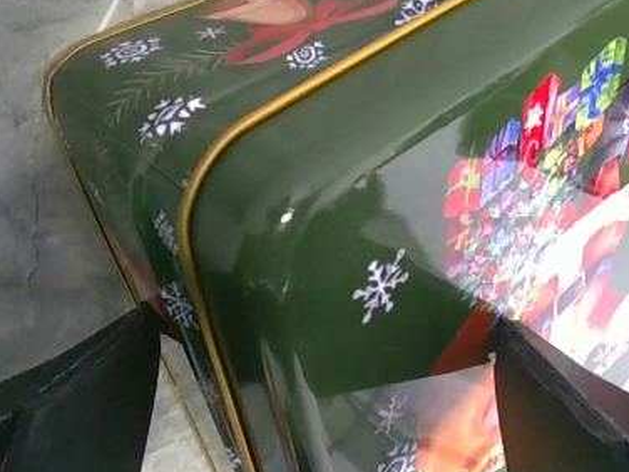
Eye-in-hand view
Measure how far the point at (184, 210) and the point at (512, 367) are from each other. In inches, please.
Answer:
2.9 inches
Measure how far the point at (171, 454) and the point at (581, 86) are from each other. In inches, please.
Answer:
6.0 inches
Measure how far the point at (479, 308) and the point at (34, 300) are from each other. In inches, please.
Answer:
3.8 inches
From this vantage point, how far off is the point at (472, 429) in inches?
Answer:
5.9 inches
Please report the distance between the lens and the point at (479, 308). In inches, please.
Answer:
5.0 inches
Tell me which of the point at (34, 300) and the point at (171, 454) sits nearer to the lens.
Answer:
the point at (34, 300)
